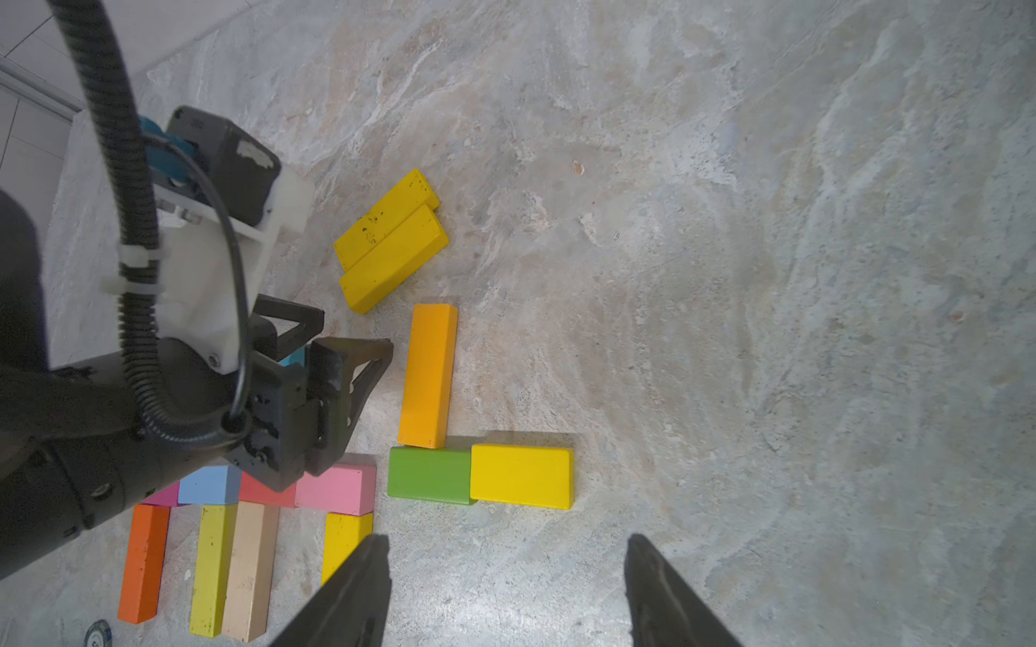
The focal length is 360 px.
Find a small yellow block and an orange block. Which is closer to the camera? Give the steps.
Small yellow block: at (411, 194), depth ≈ 27.7 cm
Orange block: at (145, 553), depth ≈ 31.8 cm
Compare the depths: 27.7 < 31.8
Answer: small yellow block
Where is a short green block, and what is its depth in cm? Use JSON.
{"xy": [429, 475], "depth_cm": 23.1}
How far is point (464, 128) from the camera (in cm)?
28.8
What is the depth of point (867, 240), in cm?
18.2
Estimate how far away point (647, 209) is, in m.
0.224
